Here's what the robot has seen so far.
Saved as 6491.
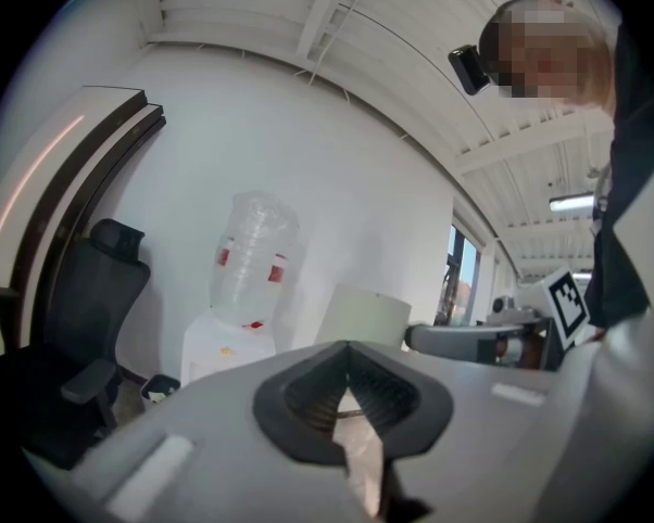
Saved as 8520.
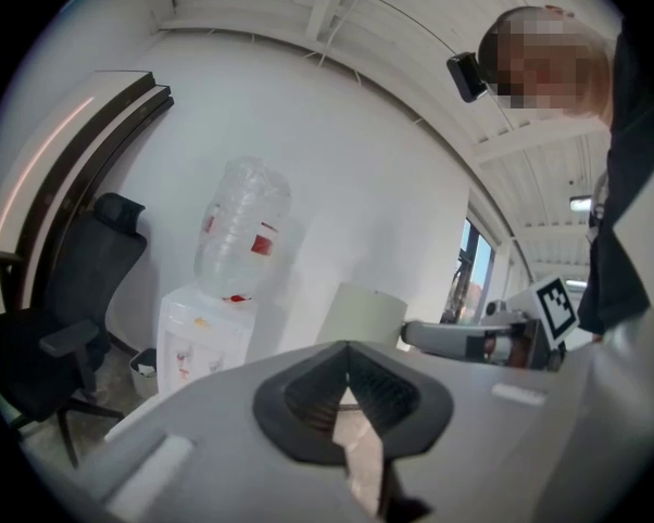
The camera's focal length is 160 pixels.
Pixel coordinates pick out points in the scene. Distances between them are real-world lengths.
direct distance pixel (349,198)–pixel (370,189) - 18.1 centimetres
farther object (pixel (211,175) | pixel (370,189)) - pixel (370,189)
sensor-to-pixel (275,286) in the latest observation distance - 87.2 centimetres
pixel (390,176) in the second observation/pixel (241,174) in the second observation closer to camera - pixel (241,174) in the second observation
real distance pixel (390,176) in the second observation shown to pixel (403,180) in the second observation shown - 12.6 centimetres
